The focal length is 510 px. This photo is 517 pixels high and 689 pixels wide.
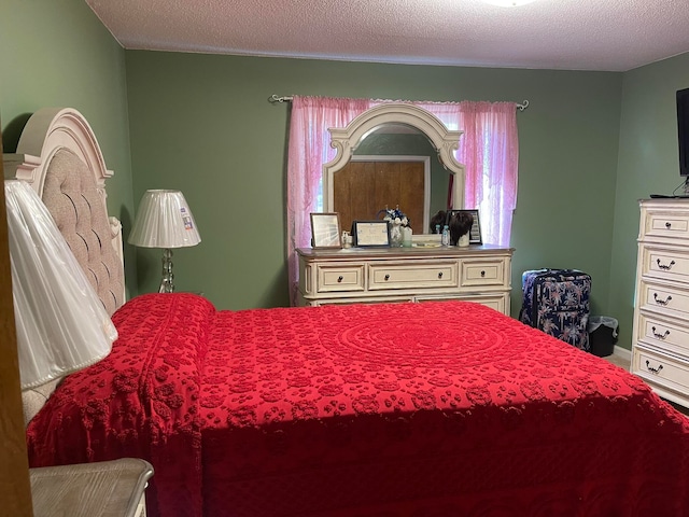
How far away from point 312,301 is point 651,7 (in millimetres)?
2537

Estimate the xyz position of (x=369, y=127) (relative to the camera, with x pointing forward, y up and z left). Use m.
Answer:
(3.77, 0.97, -0.19)

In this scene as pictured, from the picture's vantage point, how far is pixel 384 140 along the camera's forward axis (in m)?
3.83

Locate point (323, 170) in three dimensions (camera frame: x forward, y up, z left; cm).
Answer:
(377, 65, 16)

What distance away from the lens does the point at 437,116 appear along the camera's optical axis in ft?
13.0

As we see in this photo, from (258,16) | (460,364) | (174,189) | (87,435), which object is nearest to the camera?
(87,435)

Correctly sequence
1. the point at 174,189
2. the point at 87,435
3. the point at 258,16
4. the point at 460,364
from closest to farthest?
1. the point at 87,435
2. the point at 460,364
3. the point at 258,16
4. the point at 174,189

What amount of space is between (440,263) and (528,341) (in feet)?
5.00

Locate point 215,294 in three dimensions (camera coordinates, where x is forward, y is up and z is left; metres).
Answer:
(3.80, -0.27, 0.96)

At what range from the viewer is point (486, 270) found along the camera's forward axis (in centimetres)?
365

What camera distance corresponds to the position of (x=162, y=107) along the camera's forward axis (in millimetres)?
3582

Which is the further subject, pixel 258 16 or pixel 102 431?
pixel 258 16

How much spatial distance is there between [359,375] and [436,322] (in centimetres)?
80

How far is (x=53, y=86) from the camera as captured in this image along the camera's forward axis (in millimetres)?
2141

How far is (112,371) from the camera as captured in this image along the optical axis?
4.69ft

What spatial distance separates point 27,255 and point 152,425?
709 mm

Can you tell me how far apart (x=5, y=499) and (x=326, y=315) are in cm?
197

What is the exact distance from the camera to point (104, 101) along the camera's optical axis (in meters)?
2.97

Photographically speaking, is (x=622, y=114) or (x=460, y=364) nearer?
(x=460, y=364)

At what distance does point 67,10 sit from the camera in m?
2.33

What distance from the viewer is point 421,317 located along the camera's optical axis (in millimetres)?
2506

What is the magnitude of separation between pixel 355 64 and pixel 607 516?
3232mm

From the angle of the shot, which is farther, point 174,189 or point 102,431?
point 174,189
